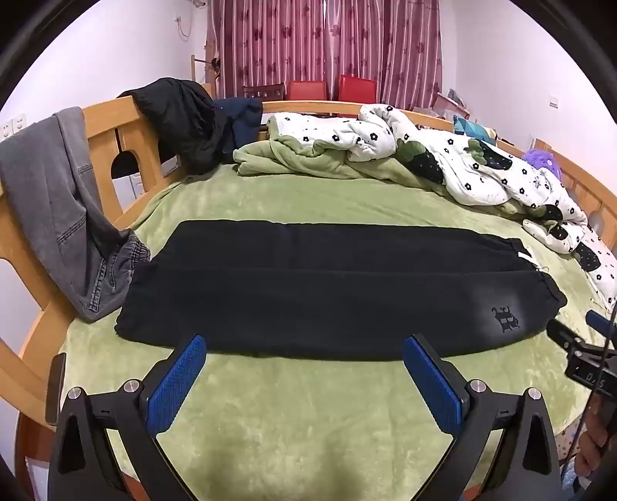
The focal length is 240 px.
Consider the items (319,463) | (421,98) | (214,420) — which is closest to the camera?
(319,463)

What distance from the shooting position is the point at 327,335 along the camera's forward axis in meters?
0.312

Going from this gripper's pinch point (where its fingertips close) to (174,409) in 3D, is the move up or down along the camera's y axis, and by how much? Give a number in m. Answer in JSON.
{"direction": "down", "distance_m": 0.020}

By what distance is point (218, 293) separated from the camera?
1.203ft

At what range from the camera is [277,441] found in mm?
212

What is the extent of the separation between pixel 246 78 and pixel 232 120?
1519mm

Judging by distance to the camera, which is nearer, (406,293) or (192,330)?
(192,330)

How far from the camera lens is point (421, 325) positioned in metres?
0.312

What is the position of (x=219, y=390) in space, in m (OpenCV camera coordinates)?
(-0.107, 0.155, 0.256)

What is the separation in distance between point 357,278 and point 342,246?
10.9 centimetres

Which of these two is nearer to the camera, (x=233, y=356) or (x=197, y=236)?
(x=233, y=356)

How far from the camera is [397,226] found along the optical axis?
1.766 ft

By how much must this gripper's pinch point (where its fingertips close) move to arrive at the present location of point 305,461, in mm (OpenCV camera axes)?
(1, 177, 64)

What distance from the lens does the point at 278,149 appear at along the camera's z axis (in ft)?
2.494

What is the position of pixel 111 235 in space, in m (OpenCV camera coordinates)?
(-0.426, -0.070, 0.392)

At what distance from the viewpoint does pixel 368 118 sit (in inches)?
26.87

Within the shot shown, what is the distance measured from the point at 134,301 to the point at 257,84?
2.316 metres

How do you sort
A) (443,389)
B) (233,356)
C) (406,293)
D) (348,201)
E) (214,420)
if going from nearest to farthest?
1. (443,389)
2. (214,420)
3. (233,356)
4. (406,293)
5. (348,201)

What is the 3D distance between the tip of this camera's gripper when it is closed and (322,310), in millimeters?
216

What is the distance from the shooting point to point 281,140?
0.763m

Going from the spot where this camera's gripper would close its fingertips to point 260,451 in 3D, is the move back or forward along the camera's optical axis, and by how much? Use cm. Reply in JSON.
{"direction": "forward", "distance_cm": 7.1}

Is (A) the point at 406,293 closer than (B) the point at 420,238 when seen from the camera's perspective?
Yes

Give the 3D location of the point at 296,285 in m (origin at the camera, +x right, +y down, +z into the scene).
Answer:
(-0.013, 0.029, 0.381)

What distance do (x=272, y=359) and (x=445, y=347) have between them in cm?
24.9

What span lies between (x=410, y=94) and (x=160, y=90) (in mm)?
2333

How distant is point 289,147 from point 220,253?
507 millimetres

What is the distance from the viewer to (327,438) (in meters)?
0.216
